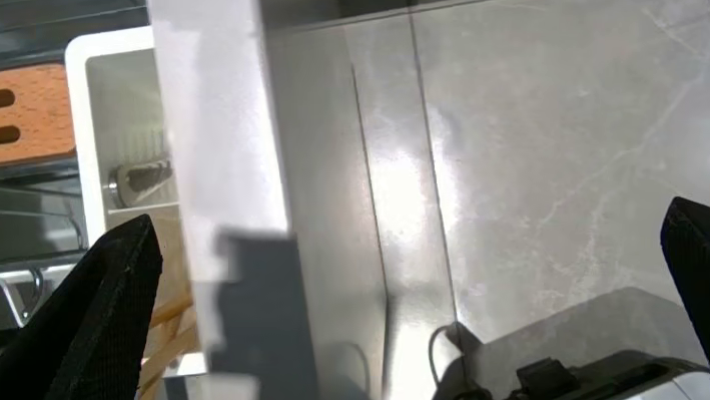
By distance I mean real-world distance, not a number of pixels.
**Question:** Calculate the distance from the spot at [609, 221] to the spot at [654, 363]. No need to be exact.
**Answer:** 9 inches

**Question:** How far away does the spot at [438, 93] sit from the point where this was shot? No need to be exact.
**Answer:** 34 inches

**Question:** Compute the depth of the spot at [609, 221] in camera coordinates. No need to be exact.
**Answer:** 33 inches

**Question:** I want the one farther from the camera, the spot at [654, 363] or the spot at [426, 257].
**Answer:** the spot at [426, 257]

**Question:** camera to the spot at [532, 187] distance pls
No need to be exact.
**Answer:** 34 inches

